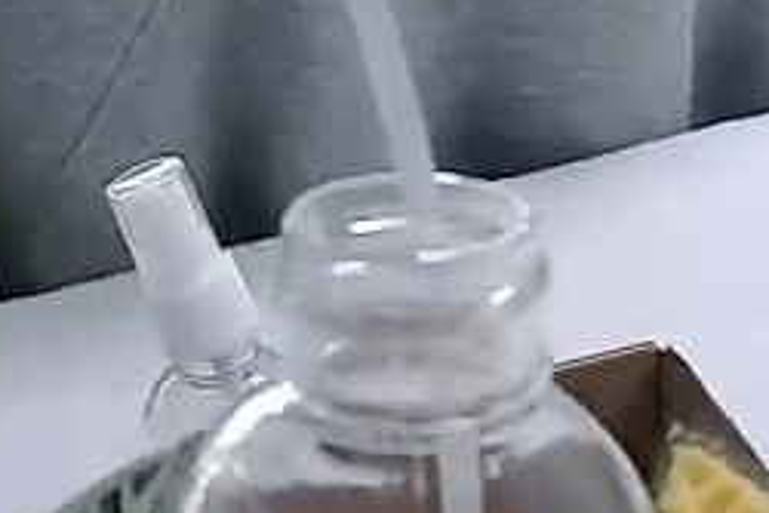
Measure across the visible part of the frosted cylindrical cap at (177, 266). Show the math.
Physical span ≈ 2.1 cm
Endpoints: (138, 282), (221, 249)
Span in the image = √((221 - 138)² + (282 - 249)²) = 89 px
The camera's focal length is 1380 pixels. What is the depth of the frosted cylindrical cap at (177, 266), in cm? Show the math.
Distance = focal length × physical span / span in the image = 1380 × 2.1 / 89 = 32.6 cm
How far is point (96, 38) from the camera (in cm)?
58.0
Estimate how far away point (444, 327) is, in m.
0.101
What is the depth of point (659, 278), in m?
0.496
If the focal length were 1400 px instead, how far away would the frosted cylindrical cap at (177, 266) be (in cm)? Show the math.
Distance = focal length × physical span / span in the image = 1400 × 2.1 / 89 = 33.0 cm
